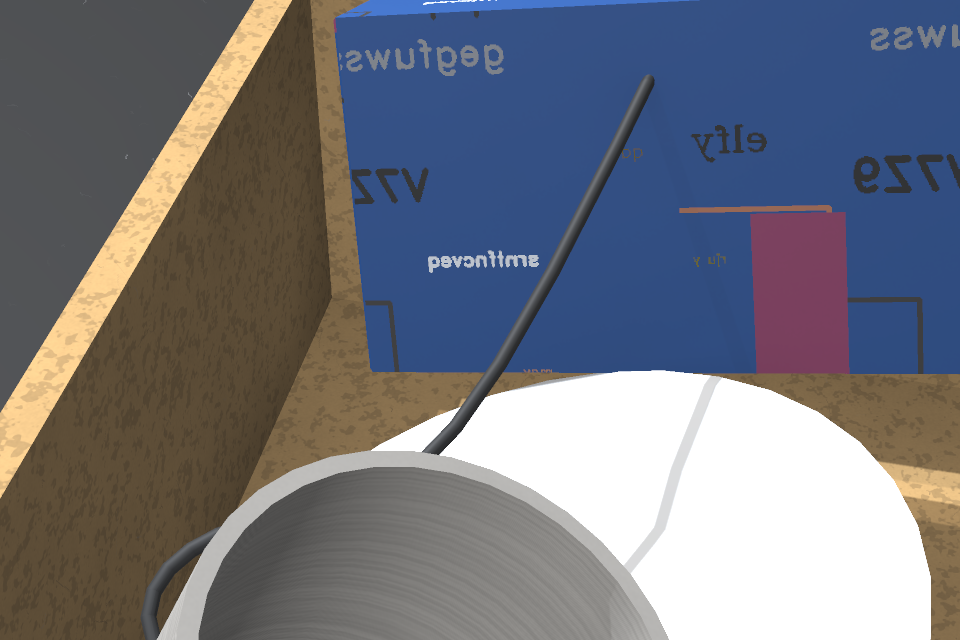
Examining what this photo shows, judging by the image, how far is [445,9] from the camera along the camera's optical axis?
43.7 centimetres

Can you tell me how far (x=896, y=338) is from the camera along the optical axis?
43.0cm

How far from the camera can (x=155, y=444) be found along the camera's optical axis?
0.446 metres

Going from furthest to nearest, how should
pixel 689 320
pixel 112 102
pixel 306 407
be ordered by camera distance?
1. pixel 112 102
2. pixel 306 407
3. pixel 689 320

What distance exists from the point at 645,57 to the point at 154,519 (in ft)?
0.532

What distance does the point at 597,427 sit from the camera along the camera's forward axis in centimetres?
44.2

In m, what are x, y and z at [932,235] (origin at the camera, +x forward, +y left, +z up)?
(0.421, -0.102, 0.019)

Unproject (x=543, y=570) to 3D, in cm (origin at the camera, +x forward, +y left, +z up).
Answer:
(30.0, -1.0, -4.0)

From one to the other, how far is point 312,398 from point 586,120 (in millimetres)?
160

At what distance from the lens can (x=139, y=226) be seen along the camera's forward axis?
0.427 m

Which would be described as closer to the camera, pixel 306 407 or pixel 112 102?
pixel 306 407

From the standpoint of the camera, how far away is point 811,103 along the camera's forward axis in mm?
418

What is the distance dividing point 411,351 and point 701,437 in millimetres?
78

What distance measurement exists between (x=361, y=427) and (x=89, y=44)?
0.244 metres

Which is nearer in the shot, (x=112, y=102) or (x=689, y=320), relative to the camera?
(x=689, y=320)

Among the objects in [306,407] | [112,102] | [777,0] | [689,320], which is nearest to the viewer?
[777,0]

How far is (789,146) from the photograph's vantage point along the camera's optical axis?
42.2 cm

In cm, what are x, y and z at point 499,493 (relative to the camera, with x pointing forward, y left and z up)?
(29.2, -0.3, -2.7)

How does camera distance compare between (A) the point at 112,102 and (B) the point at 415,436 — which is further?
(A) the point at 112,102

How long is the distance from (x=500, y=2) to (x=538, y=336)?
80mm

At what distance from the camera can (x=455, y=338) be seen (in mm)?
457

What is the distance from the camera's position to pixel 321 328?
0.579m

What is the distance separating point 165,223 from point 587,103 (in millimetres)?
102
